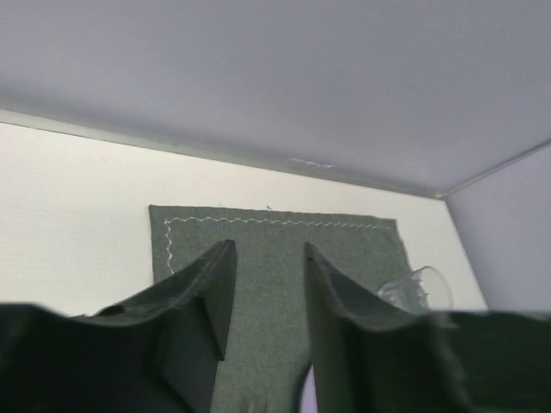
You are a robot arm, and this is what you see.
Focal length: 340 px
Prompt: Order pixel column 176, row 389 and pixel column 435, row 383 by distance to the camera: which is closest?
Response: Pixel column 435, row 383.

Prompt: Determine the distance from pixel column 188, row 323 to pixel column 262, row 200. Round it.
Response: 0.45m.

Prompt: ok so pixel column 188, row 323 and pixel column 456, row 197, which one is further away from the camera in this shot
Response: Pixel column 456, row 197.

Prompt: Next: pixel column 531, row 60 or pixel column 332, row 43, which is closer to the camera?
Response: Pixel column 332, row 43.

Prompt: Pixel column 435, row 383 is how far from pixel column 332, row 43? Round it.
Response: 0.40m.

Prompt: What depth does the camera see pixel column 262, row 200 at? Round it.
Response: 0.52m.

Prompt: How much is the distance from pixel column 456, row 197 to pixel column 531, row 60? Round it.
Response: 0.48m.

